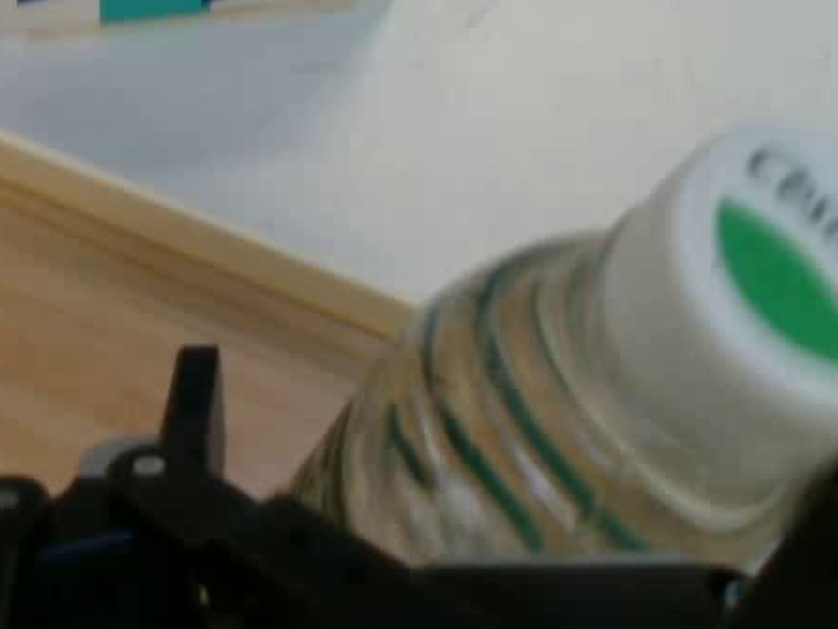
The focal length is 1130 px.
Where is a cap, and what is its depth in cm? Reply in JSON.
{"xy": [733, 271], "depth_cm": 11.2}
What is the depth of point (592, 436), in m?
0.134
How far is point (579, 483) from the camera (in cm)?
13.8
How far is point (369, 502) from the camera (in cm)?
17.8
